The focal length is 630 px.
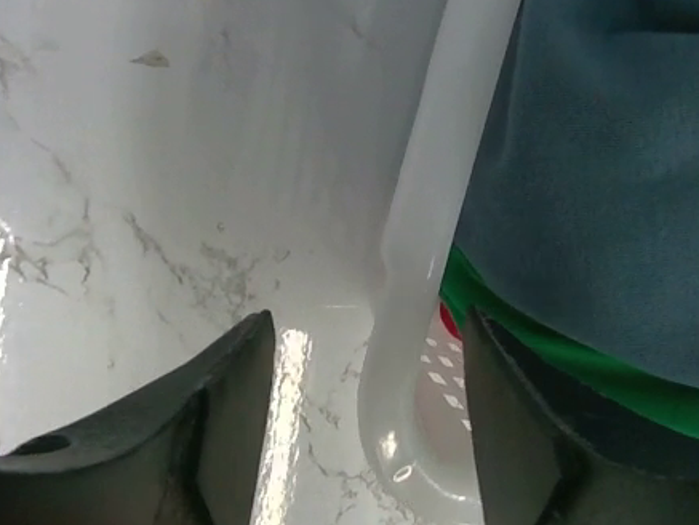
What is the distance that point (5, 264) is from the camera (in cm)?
20.9

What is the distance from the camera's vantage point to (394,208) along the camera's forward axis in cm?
23.7

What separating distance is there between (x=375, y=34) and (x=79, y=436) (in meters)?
0.20

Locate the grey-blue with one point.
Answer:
(683, 101)

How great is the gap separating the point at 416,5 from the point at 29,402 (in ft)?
0.67

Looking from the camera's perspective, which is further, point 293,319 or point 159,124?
point 293,319

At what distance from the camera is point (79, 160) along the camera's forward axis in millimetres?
211

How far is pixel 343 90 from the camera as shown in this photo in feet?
0.78

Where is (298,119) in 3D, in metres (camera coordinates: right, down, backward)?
(-0.019, -0.054, -0.234)

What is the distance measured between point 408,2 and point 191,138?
10.0 centimetres

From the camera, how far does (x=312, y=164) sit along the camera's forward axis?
0.24 m

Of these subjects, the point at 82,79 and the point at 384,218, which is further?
the point at 384,218

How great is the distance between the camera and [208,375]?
0.10 meters

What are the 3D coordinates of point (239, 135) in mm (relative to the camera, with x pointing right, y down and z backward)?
(-40, -46, -228)

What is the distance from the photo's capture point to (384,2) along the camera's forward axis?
238 mm

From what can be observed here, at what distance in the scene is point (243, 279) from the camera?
237 mm

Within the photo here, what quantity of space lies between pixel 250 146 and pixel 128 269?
6.1cm

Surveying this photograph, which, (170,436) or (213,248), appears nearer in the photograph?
(170,436)
